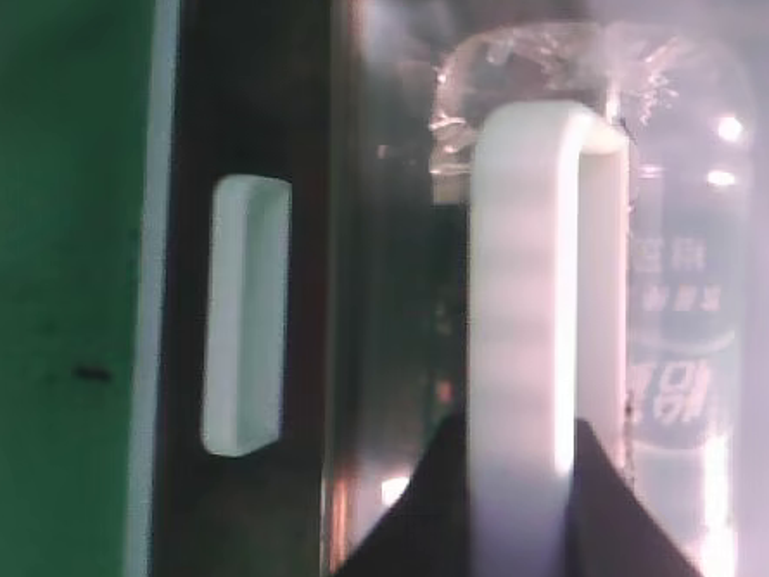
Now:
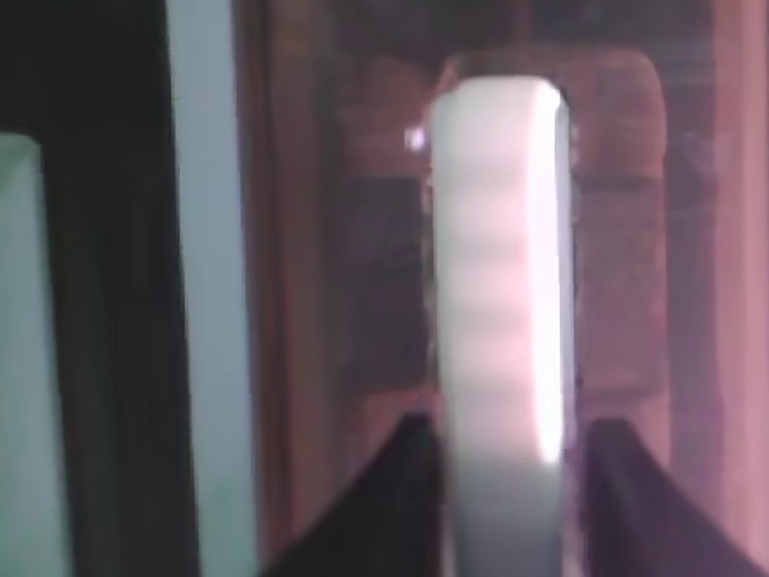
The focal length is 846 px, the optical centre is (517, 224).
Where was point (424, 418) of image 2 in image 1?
on the gripper
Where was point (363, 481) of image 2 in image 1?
on the gripper
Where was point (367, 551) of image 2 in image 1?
on the gripper
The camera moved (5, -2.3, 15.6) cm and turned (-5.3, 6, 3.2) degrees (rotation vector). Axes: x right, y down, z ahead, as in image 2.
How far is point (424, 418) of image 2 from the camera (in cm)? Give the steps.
Same point in image 1: it moves with the camera, so can't triangulate
Depth ≈ 11.3 cm
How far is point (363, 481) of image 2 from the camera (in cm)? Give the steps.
Same point in image 1: it moves with the camera, so can't triangulate
Depth ≈ 9.4 cm
